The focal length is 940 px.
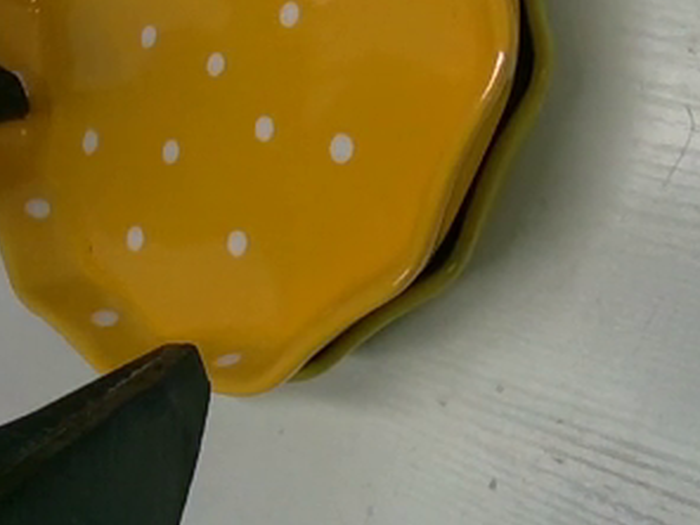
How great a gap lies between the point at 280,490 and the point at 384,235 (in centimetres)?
9.4

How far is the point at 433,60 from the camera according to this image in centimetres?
21.7

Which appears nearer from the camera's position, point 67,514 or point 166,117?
point 67,514

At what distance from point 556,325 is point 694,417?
0.040 metres

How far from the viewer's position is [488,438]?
0.240 m

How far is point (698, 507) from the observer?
0.684 feet

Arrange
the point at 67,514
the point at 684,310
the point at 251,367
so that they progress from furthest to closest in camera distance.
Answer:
the point at 251,367 → the point at 684,310 → the point at 67,514

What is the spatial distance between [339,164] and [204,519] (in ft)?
0.413

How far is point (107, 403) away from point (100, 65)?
18.8 cm

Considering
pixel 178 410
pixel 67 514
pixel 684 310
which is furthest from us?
pixel 684 310

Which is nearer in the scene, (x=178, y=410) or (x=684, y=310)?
(x=178, y=410)

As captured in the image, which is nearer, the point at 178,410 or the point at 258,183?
the point at 178,410

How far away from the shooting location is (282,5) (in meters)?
0.245

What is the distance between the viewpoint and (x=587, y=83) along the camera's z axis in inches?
8.85

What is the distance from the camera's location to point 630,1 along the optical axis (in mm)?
219

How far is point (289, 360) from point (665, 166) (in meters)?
0.101

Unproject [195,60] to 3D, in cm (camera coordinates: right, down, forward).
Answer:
(-4.2, -5.6, 26.4)

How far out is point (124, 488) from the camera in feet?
0.406

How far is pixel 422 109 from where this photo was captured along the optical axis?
21.9 centimetres

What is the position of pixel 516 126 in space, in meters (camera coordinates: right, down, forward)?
(0.040, -0.032, 0.218)

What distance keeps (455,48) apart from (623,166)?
0.050 m

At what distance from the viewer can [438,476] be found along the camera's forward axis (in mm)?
248

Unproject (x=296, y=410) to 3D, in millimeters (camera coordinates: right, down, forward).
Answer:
(-15, 43, 275)
